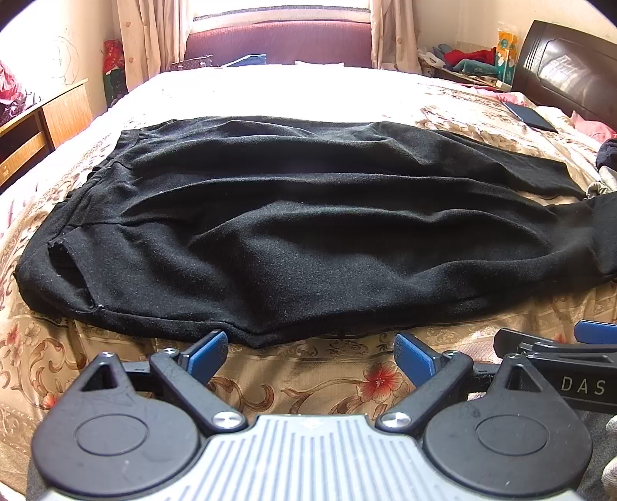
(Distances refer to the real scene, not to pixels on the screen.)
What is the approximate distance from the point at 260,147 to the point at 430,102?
530mm

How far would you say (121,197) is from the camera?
0.20 m

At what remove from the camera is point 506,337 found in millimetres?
130

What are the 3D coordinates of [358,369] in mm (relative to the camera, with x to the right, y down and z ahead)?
(28, 59, 157)

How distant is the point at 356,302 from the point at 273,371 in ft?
0.20

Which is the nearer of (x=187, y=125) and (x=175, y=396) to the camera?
(x=175, y=396)

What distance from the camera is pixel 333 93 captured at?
0.55 metres

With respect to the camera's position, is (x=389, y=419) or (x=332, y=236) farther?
(x=332, y=236)

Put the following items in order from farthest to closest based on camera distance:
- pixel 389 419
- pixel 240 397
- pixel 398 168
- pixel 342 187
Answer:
pixel 398 168 → pixel 342 187 → pixel 240 397 → pixel 389 419

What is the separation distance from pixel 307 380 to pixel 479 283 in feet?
0.44

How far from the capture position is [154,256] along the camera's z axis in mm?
163

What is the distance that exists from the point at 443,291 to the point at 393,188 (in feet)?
0.38

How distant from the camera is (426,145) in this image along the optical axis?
30.7cm

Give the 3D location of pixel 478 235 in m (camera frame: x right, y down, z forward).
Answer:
(0.149, -0.029, 0.224)

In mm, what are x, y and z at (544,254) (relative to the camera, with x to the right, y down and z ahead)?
(223, -12, 208)

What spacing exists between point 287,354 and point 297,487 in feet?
0.41

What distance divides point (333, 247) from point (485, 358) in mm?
123

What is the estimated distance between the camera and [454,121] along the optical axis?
0.45m

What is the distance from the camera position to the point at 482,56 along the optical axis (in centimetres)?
127.1

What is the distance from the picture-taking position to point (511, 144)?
1.315 feet

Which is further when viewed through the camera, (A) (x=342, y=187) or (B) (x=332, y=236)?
(A) (x=342, y=187)

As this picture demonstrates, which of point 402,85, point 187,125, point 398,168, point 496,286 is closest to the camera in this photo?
point 496,286

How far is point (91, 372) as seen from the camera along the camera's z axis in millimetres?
69
